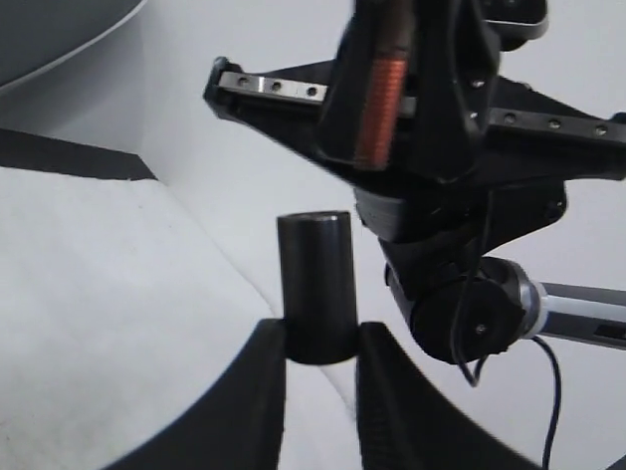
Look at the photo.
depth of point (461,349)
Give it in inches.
Estimated at 10.4 in.
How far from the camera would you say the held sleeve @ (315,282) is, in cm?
The depth is 11.0 cm.
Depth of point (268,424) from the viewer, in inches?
About 3.4 in.
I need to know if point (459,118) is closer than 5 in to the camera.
no
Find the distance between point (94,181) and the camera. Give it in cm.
Approximately 68.4 cm.
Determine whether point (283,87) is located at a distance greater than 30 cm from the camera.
no
